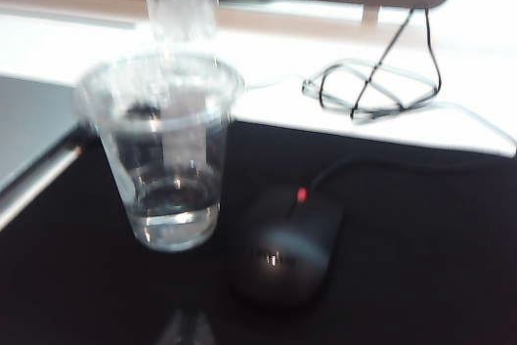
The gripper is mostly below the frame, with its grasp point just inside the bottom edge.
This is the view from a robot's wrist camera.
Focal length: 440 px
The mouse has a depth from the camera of 0.253 m.
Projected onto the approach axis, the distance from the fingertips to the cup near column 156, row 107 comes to 0.161 m.
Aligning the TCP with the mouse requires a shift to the right.
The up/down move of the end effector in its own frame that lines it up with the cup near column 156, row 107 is 0.022 m down.
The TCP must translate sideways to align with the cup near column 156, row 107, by 0.037 m to the left.
